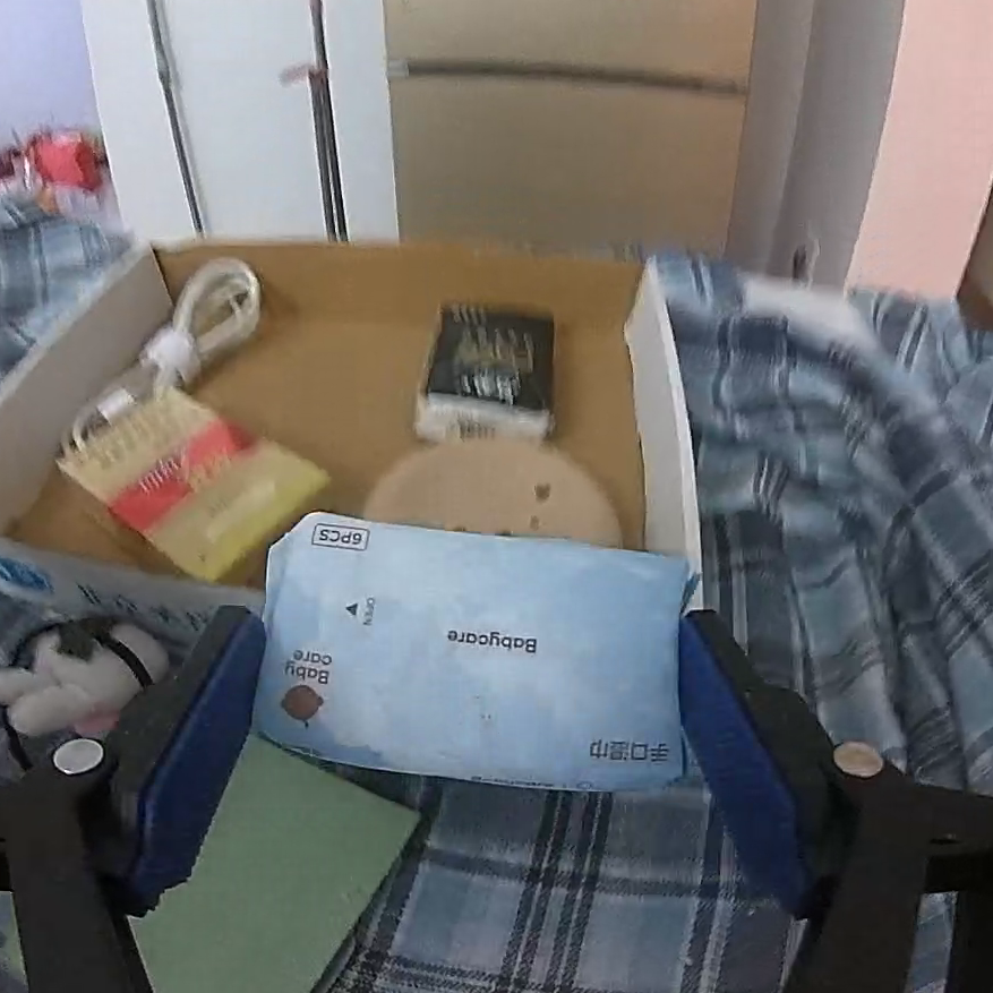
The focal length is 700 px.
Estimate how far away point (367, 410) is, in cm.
27.1
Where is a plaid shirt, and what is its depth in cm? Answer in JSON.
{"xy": [566, 969], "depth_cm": 12.3}
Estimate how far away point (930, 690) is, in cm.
15.7
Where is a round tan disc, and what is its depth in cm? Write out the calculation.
Pixel: (516, 489)
Edges: (384, 476), (606, 498)
Size in the image = sqrt((606 - 384)^2 + (498 - 476)^2) = 223 px
True size ≈ 7.1 cm
Distance = focal length * true size / size in the image = 700 * 7.1 / 223 = 22.3 cm
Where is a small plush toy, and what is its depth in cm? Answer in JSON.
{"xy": [88, 668], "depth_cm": 15.9}
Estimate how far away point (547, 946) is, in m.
0.13
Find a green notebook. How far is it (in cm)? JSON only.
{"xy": [239, 949], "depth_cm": 12.1}
